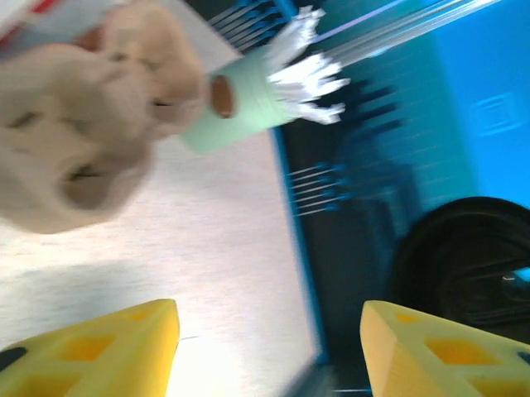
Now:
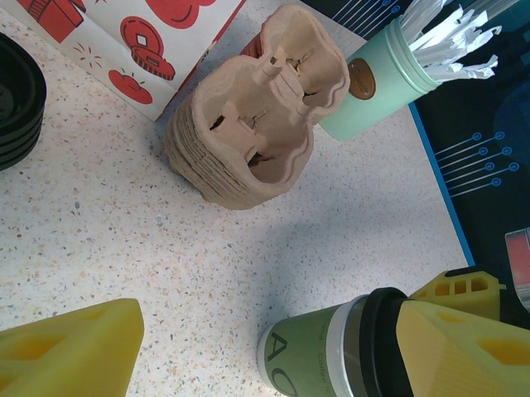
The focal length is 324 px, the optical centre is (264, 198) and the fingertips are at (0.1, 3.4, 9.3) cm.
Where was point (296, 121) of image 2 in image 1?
[133, 136]
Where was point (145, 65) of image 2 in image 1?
out of view
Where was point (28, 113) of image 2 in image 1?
out of view
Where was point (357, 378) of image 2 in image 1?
out of view
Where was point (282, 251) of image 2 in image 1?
[106, 279]
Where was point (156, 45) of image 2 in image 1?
out of view
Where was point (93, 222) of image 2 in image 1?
out of view
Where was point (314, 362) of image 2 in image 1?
out of view
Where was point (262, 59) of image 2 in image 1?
[99, 56]
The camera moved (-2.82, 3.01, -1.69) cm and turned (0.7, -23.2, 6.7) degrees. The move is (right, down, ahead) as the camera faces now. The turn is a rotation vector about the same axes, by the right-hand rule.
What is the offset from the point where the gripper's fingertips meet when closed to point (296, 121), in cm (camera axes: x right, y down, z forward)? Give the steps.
Match in image 1: (133, 136)
Lens distortion: small
Corrected for the turn = (133, 136) rotated by (-0.7, 23.2, -6.7) degrees = (265, 152)
Disparity in x = 265 - 296 = -31 px
Pixels from centre = 265 - 264 = 1 px
Depth = (focal length * move right - pixels from centre * move ahead) / disparity = (324 * (-2.82) - 1 * (-1.69)) / (-31) = (-913.68 - (-1.69)) / (-31) = -911.99 / (-31) = 29.4 cm
Right of the camera = (x - centre x) * depth / focal length = (296 - 264) * 29.4 / 324 = 2.9 cm
Down from the camera = (y - centre y) * depth / focal length = (121 - 198) * 29.4 / 324 = -7.0 cm
From the fingertips = (right, down, depth) - fingertips = (2.9, -7.0, 29.4) - (0.1, 3.4, 9.3) = (2.8, -10.4, 20.1) cm
Between the fingers? no
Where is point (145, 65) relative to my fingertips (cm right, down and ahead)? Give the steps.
Match in image 1: out of view, so can't triangulate
Depth by eye: about 25.8 cm
Right of the camera: about -9.6 cm
Down from the camera: about -10.7 cm
From the fingertips = (right, down, depth) - fingertips = (-9.6, -10.7, 25.8) - (0.1, 3.4, 9.3) = (-9.7, -14.1, 16.5) cm
Between the fingers? no
